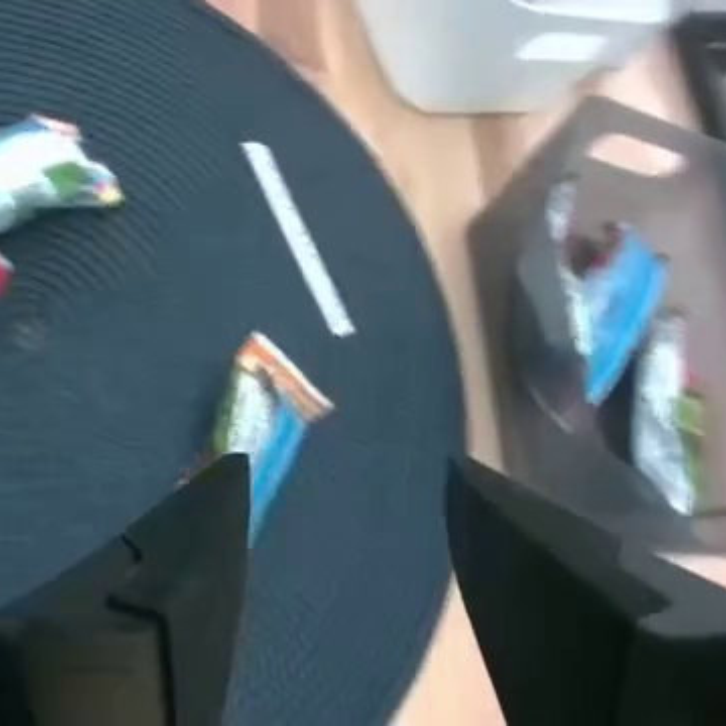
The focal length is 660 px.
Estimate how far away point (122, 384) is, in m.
0.23
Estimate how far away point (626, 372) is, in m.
0.32
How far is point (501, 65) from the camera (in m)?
0.33
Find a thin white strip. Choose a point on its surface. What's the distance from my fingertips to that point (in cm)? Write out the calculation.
Where the fingertips would meet: pixel (352, 479), depth ~ 10.9 cm
Thin white strip: pixel (261, 160), depth ~ 29.6 cm
Forward = object depth - fingertip depth = 29.6 - 10.9 = 18.7 cm
Right of the fingertips ~ -2.3 cm
Down from the fingertips ~ -11.2 cm
Straight-line distance = sqrt(forward**2 + right**2 + down**2) = sqrt(18.7**2 + (-2.3)**2 + (-11.2)**2) = 21.9 cm
